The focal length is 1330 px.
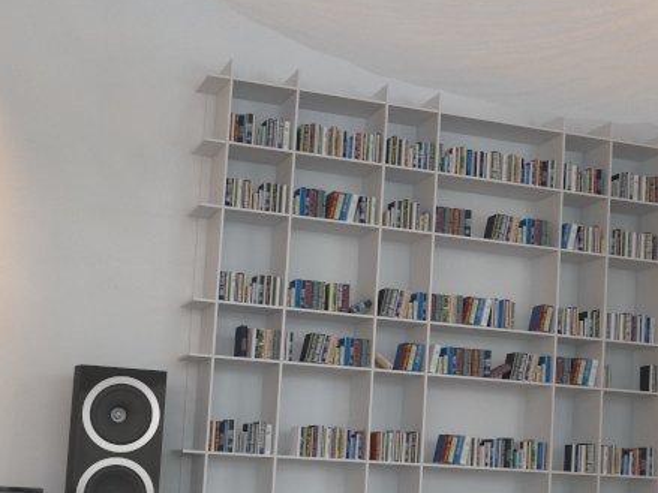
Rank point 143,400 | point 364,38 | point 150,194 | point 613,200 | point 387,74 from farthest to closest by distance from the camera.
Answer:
point 613,200 > point 150,194 > point 143,400 > point 387,74 > point 364,38

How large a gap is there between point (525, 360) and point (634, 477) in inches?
24.8

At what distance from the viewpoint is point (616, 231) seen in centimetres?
511

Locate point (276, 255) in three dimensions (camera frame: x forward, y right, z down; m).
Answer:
(4.81, -0.19, 0.03)

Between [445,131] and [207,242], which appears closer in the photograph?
[207,242]

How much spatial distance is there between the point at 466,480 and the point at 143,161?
168 centimetres

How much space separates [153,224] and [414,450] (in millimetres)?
1226

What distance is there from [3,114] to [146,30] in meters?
0.59

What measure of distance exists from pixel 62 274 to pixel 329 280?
0.96 metres

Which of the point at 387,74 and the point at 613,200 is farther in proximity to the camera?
the point at 613,200

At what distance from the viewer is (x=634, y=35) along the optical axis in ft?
4.40

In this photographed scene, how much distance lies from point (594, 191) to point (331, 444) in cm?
144

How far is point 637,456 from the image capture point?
498 centimetres

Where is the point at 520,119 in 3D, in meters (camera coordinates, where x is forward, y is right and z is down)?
(5.28, 0.76, -0.50)

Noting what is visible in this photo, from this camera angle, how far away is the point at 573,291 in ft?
17.2

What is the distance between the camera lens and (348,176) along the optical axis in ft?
16.5

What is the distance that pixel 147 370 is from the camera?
4368mm

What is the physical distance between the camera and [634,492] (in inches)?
202

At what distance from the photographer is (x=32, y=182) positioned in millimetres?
4680

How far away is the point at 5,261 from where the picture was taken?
4.61 meters

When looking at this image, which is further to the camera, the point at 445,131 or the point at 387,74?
the point at 445,131

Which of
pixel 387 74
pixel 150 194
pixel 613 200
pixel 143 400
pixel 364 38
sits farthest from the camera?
pixel 613 200

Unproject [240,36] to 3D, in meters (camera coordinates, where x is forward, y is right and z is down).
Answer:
(4.98, -0.32, -0.76)
